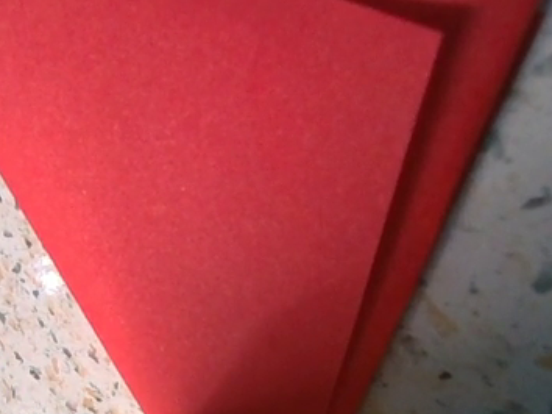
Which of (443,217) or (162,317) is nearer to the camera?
(443,217)

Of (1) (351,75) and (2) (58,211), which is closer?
(1) (351,75)

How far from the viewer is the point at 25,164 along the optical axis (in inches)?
3.49

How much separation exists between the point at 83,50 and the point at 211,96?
2.0cm

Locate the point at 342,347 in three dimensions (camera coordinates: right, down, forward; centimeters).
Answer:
(0.7, 1.6, 6.9)

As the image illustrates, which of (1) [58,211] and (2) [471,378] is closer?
(2) [471,378]

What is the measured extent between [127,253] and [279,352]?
0.025 meters

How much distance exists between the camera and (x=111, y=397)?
0.321 feet

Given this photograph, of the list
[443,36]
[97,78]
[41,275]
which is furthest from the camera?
[41,275]

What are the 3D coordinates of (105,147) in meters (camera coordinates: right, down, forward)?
(-0.022, -0.008, 0.077)

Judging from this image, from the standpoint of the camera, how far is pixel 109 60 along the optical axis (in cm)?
7.2

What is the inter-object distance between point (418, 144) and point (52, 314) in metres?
0.070

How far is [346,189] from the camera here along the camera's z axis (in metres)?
0.062

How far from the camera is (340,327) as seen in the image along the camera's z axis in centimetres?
6.8

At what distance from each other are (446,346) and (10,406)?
94mm

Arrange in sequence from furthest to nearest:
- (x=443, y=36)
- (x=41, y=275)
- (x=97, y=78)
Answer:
1. (x=41, y=275)
2. (x=97, y=78)
3. (x=443, y=36)

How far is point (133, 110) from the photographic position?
0.073m

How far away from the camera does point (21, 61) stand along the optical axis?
8.1 centimetres

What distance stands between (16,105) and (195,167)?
3.3 centimetres

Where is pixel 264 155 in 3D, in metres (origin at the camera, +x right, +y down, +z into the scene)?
(-0.001, -0.005, 0.065)

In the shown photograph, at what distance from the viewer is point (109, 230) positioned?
0.271 ft

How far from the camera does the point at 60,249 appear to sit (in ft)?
0.297

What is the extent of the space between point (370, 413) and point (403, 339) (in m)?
0.011
